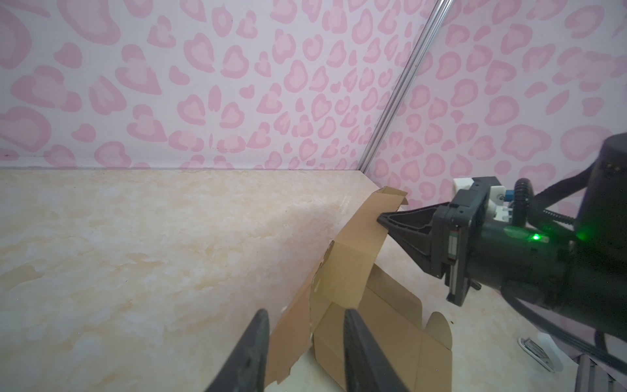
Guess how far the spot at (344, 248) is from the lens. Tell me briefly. Somewhere near 10 in.
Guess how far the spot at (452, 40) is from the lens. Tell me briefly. Somewhere near 26 in.
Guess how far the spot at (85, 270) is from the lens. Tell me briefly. Somewhere near 11 in.
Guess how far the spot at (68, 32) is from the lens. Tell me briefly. Somewhere near 13 in.
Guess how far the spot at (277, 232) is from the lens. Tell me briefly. Somewhere near 18 in.
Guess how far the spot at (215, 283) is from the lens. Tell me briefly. Somewhere near 13 in.
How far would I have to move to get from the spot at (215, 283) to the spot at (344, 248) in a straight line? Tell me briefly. Around 8 in.
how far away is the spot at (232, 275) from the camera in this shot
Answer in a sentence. It's about 14 in away.
